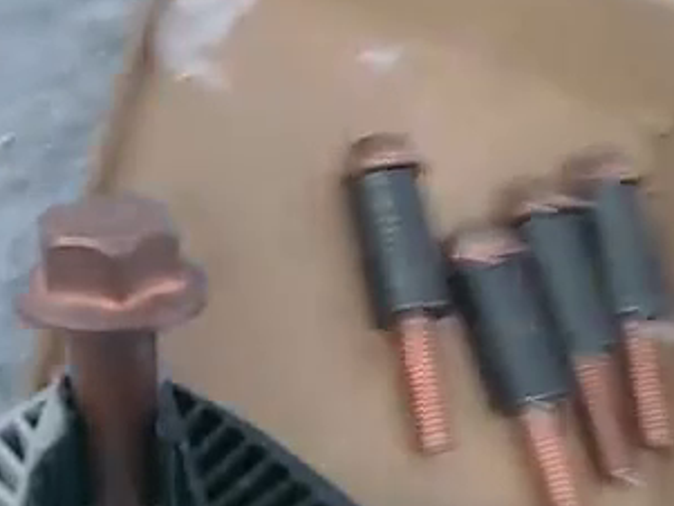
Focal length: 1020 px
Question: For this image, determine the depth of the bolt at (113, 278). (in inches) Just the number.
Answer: 4.1

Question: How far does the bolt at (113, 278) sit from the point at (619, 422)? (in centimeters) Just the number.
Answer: 20.0

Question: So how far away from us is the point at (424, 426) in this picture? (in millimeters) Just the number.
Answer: 258

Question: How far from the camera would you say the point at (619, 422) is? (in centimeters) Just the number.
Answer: 27.5

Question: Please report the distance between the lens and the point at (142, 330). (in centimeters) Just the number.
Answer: 10.8

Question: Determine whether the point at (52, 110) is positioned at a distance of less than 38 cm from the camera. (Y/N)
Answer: Y

